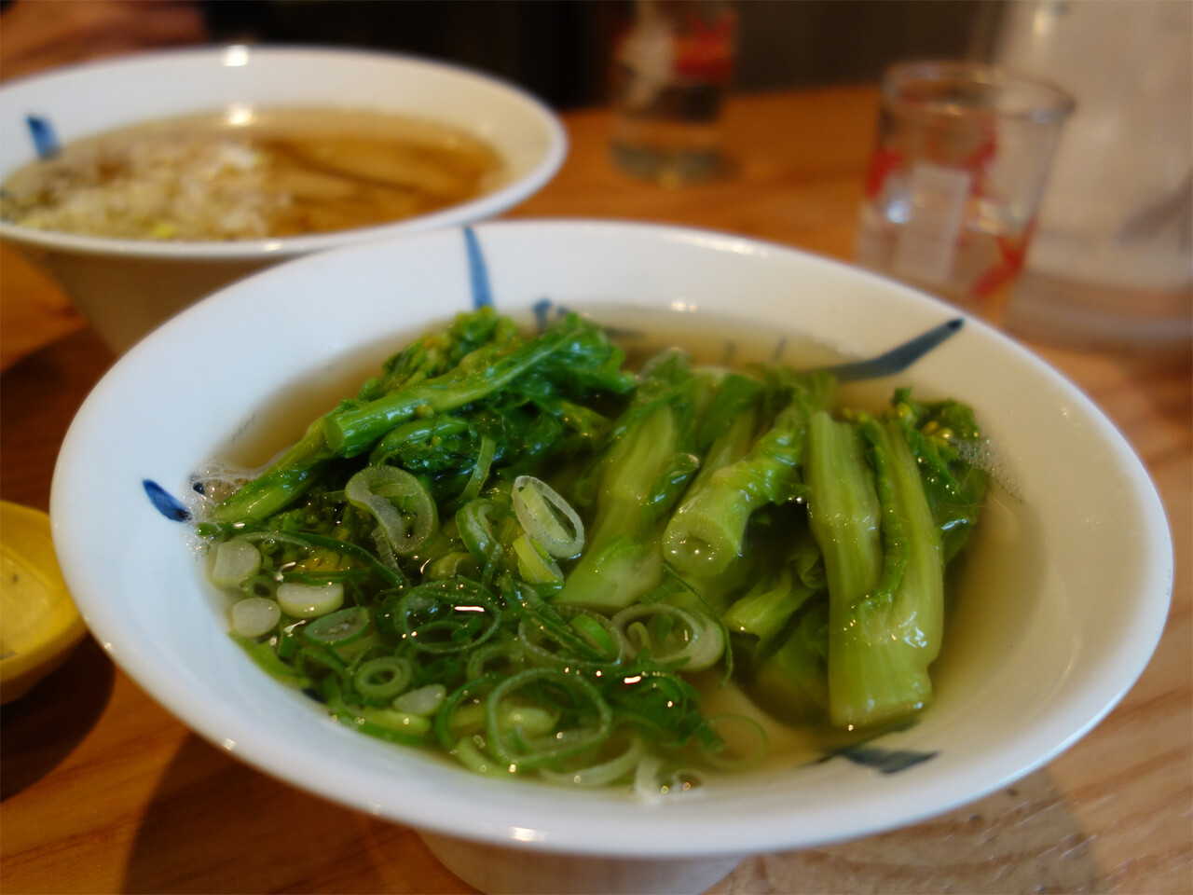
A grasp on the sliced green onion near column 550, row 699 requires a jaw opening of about 0.017 m.
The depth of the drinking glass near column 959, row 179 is 0.375 m.
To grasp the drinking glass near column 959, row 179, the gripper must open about 0.079 m.
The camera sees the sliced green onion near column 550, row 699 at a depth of 0.216 m.
